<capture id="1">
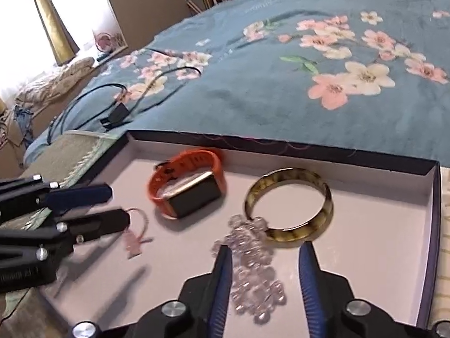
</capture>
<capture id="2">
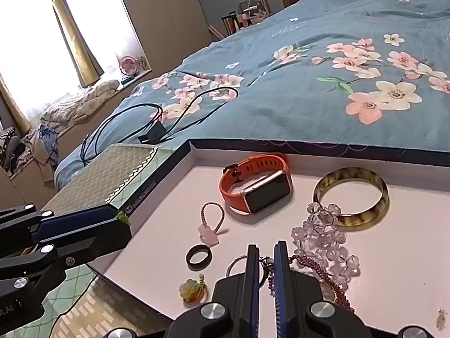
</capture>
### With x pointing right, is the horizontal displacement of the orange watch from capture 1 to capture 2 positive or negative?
positive

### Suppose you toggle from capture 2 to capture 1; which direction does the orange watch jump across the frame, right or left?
left

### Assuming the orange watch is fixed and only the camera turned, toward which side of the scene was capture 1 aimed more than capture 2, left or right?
right

